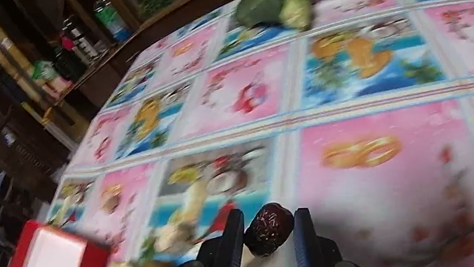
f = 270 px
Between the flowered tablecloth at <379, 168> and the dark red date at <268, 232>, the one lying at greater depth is the flowered tablecloth.
